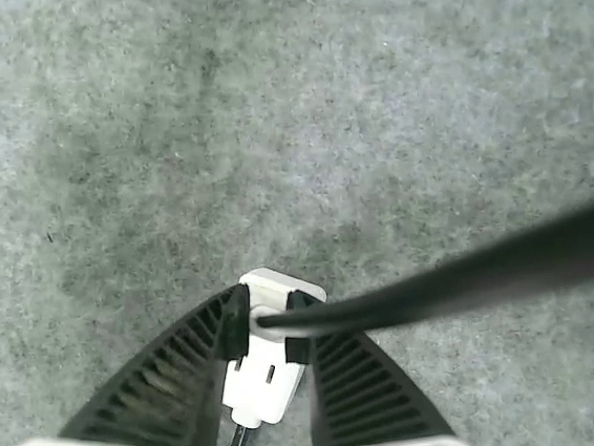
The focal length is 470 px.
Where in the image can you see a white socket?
(260, 379)

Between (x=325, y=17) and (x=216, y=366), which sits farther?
(x=325, y=17)

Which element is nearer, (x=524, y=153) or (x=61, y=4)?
(x=524, y=153)

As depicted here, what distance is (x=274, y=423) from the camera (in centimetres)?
18.4

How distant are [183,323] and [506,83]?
0.136m

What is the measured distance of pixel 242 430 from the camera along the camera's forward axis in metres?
0.185

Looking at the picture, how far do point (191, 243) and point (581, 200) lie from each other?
14.3 centimetres

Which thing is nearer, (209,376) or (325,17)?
(209,376)

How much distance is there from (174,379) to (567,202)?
0.142 m

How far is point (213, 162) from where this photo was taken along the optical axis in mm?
186

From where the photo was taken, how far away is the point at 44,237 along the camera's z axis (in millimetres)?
200

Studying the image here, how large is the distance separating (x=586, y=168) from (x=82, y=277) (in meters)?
0.196

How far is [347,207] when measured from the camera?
17.7 cm

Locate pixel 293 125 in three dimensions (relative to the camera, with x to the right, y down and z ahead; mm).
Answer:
(-1, -37, 181)

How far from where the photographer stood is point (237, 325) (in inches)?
4.49

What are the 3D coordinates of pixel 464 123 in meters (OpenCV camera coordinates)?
(0.060, -0.036, 0.169)

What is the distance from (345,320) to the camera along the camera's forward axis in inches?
4.18

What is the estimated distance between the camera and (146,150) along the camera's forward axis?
191 mm
